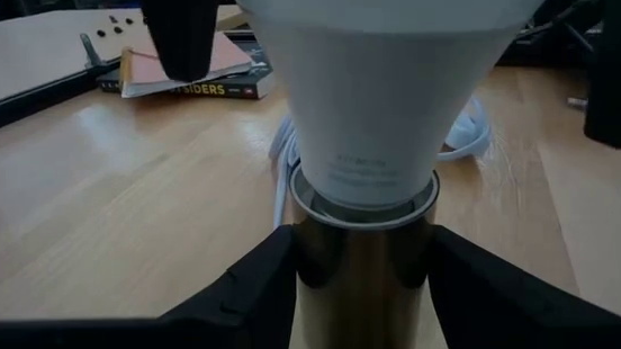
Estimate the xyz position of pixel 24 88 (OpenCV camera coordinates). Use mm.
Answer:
(-332, -100, 439)

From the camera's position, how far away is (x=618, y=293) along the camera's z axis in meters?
0.14

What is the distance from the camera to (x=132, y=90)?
0.36m

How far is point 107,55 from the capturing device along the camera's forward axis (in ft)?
1.88

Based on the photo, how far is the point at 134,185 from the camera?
24.7 centimetres

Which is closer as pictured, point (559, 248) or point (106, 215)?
point (559, 248)

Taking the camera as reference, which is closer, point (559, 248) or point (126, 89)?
point (559, 248)

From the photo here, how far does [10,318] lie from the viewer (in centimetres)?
16.3

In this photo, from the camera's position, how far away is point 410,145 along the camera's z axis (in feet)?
0.23

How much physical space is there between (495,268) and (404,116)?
0.126 ft

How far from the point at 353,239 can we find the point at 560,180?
0.19 meters

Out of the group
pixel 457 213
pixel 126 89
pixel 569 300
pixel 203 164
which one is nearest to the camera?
pixel 569 300

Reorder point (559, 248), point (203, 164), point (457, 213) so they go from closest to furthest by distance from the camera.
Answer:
point (559, 248) < point (457, 213) < point (203, 164)

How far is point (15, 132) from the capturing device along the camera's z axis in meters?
0.35

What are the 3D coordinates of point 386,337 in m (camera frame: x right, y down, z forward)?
(0.021, 0.045, 0.100)

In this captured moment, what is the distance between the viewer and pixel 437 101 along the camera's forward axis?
0.06 meters

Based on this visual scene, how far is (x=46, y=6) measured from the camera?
2.81 metres

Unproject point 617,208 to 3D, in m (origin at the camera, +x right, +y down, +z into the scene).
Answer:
(0.161, 0.018, 0.180)

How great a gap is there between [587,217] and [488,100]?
0.512ft

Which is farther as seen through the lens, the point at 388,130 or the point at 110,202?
the point at 110,202

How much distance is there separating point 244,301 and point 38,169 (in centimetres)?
29.1

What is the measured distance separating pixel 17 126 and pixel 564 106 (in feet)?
1.61
